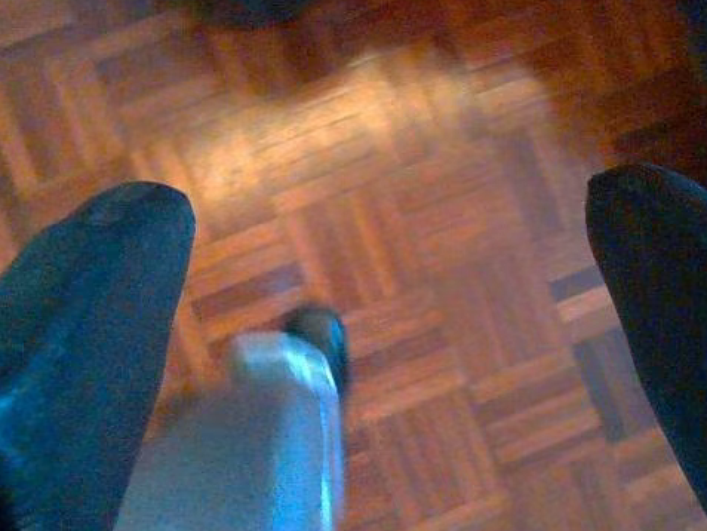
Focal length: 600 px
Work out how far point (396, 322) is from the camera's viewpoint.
66.6 cm
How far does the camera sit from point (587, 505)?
66.8 cm
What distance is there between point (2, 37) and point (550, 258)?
64.4 cm
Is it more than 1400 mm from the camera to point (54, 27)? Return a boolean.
false
